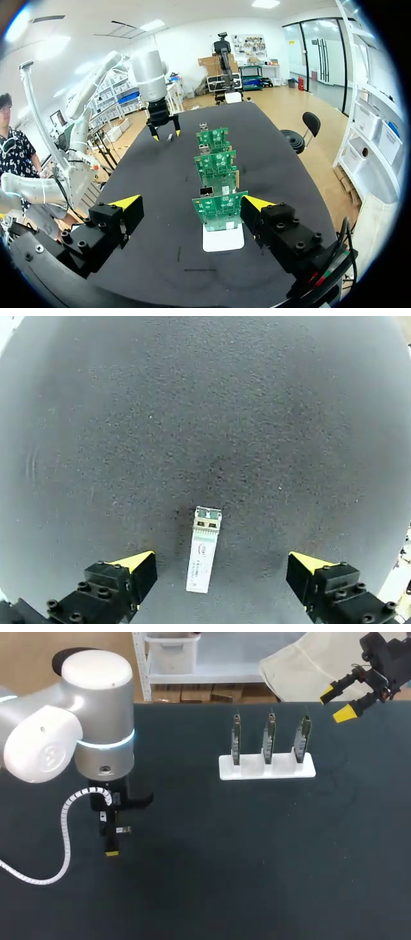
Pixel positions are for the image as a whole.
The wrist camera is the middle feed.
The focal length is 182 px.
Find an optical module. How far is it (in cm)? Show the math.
Position in the image: (204, 550)
Edges: (191, 548), (215, 552)
Size in the image = sqrt((215 - 191)^2 + (552 - 548)^2) = 24 px
Physical size: about 1.3 cm
Distance = focal length * physical size / size in the image = 182 * 1.3 / 24 = 9.9 cm
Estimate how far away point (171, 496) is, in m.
0.100
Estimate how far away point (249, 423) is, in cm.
9.7
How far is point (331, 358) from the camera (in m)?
0.091
